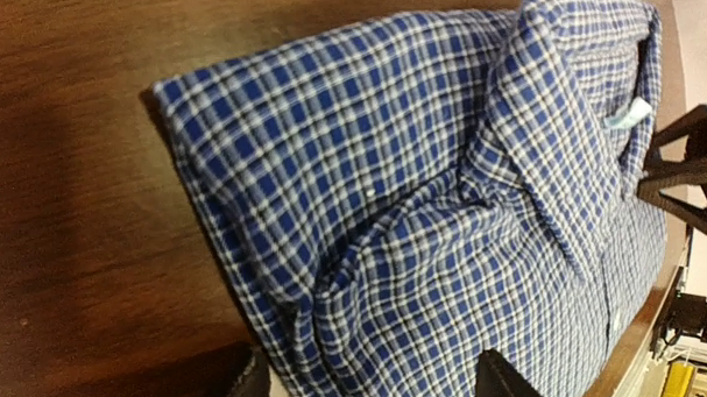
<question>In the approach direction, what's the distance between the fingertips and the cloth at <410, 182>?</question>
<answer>Roughly 34 millimeters</answer>
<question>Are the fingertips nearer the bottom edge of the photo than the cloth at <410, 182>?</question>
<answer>Yes</answer>
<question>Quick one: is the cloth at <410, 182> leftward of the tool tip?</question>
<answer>No</answer>
